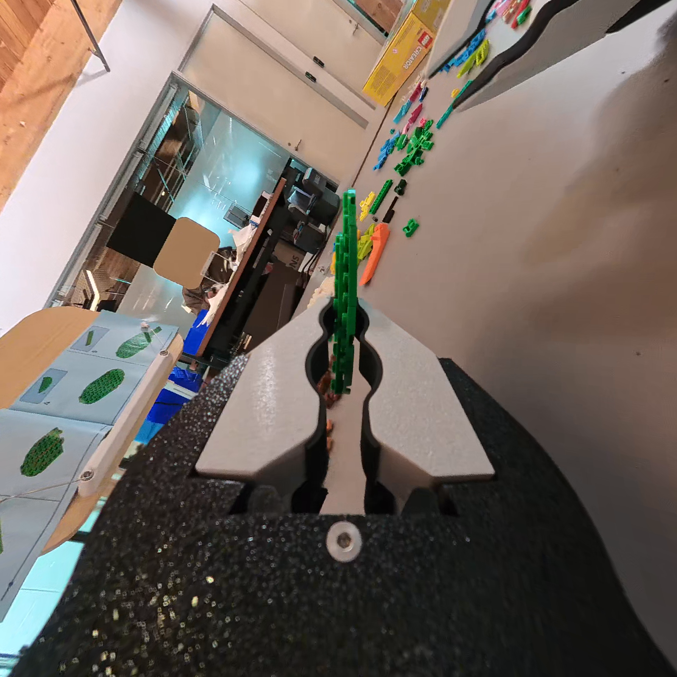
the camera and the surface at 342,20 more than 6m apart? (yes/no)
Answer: No
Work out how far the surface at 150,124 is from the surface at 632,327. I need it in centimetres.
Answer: 463.2
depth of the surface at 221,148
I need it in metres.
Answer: 3.688
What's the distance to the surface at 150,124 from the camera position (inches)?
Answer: 132.9
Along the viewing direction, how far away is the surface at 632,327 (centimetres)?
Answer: 9.8
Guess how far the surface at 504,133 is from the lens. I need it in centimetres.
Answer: 20.9
